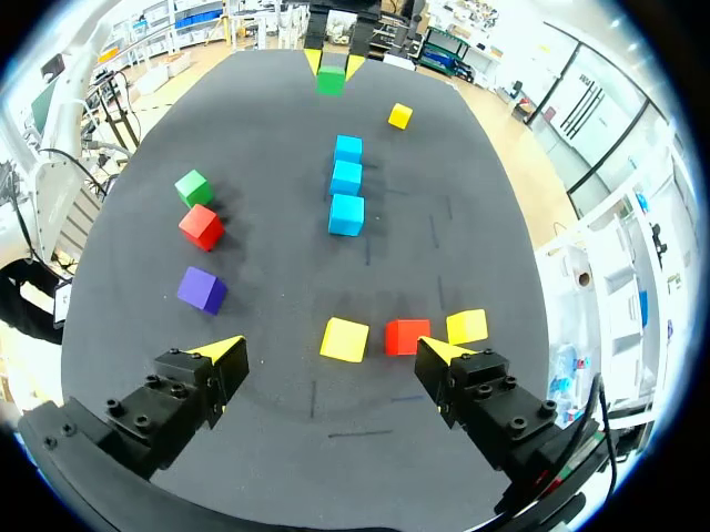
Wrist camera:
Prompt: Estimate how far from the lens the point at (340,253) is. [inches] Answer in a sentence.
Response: It's roughly 9 inches from the lens.

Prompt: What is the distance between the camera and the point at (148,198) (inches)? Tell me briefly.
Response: Approximately 9 inches.

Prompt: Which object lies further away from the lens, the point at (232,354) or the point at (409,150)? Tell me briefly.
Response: The point at (409,150), I'd say.

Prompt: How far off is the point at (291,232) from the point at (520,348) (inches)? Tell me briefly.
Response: Around 13 inches, point to point.

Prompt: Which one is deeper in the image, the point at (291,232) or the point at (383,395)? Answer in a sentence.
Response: It's the point at (291,232).

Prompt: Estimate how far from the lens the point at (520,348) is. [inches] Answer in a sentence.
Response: I'd say 9 inches.

